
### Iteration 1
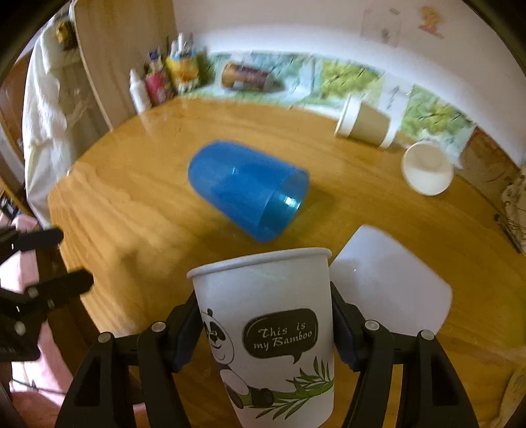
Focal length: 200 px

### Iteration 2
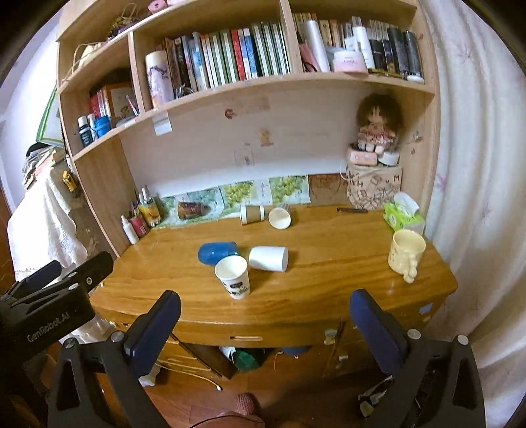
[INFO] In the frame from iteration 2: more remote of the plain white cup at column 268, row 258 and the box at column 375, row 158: The box
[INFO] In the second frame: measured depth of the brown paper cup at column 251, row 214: 69 centimetres
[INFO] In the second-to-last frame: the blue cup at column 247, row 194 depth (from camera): 15 centimetres
